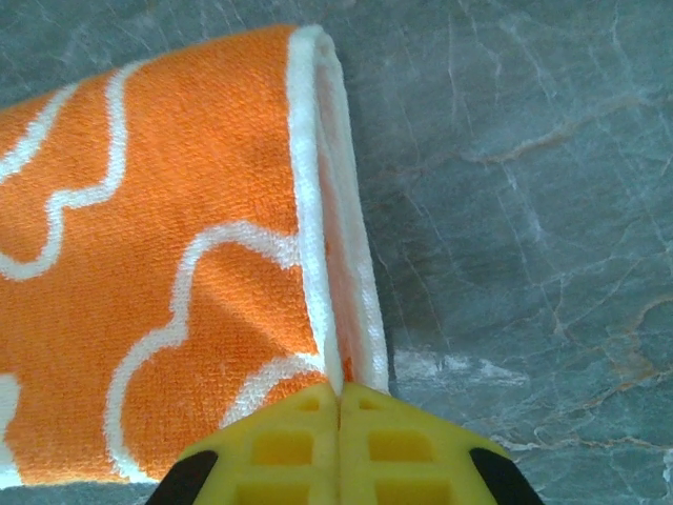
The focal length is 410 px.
(1) What's the camera's distance to the spot at pixel column 367, row 213 in metres? Round it.
Solution: 0.13 m
(2) What's the camera's distance to the spot at pixel column 502, row 286 in metres? Round it.
Solution: 0.12 m
(3) What's the camera's distance to the spot at pixel column 131, row 61 in metres? Round it.
Solution: 0.14 m
(4) What's the camera's distance to the spot at pixel column 312, row 81 in metres? Round it.
Solution: 0.10 m
(5) What's the camera's distance to the spot at pixel column 511, row 43 in metres? Round it.
Solution: 0.11 m
